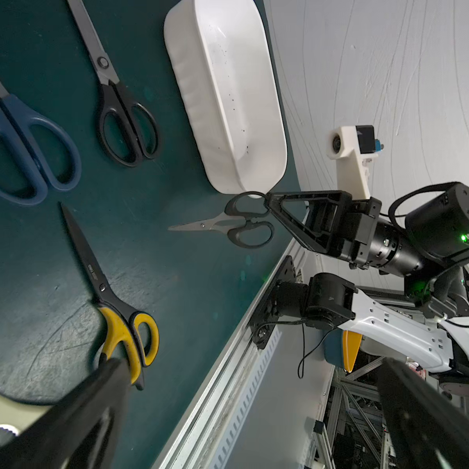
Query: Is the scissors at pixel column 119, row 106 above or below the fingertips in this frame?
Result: Above
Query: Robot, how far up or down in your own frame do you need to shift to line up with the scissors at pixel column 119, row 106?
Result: Up 2.8 inches
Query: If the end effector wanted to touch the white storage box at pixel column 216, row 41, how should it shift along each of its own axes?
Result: Left 2.3 inches; up 5.6 inches; forward 15.8 inches
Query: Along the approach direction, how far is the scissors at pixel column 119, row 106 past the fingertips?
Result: 8.3 inches
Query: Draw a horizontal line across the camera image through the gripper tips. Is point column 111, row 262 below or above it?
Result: Above
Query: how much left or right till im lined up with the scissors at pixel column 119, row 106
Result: Left 5.1 inches
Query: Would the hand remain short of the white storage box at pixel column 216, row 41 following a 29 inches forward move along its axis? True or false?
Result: False
